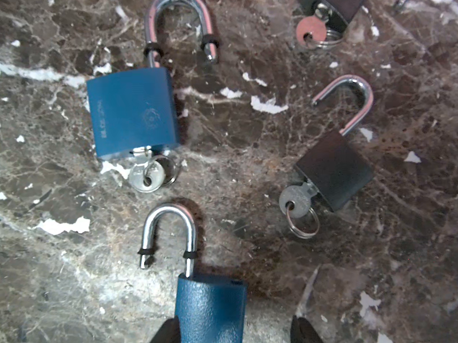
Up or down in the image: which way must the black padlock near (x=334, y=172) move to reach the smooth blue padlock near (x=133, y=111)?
up
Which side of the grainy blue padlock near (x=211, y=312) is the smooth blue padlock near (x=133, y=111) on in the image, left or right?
left
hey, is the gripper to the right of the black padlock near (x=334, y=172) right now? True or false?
false
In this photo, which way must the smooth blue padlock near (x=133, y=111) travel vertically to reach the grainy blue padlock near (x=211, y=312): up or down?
down
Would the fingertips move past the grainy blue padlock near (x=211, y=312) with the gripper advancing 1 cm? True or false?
false
